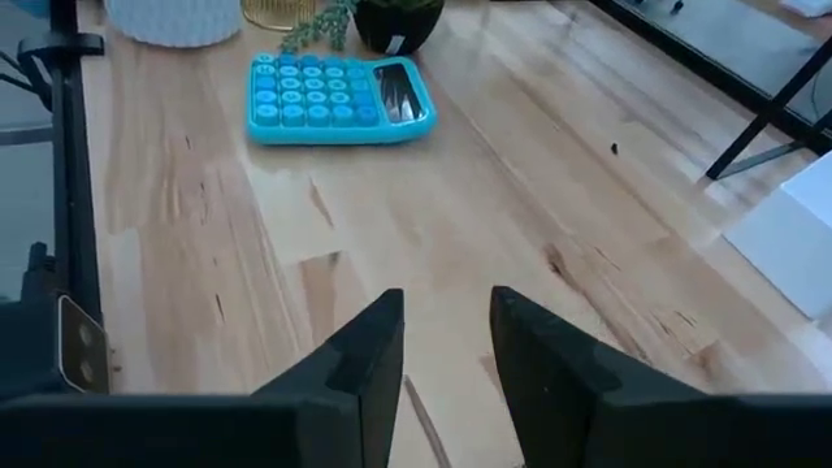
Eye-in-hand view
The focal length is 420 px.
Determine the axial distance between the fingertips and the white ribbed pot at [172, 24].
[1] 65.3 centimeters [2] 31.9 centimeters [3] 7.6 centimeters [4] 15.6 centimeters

2

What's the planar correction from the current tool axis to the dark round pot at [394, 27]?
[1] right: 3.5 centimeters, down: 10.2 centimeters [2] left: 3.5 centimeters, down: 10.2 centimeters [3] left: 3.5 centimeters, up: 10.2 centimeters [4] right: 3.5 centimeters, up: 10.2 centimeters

3

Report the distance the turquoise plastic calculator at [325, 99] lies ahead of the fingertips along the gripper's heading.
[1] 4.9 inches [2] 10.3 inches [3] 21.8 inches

2

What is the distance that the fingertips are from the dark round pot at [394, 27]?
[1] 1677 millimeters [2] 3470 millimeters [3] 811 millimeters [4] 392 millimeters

4

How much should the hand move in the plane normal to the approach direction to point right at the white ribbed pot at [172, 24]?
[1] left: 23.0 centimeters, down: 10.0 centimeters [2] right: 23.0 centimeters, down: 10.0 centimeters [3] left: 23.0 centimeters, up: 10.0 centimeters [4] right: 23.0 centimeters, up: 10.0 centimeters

3

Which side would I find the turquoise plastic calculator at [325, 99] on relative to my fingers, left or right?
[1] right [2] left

2

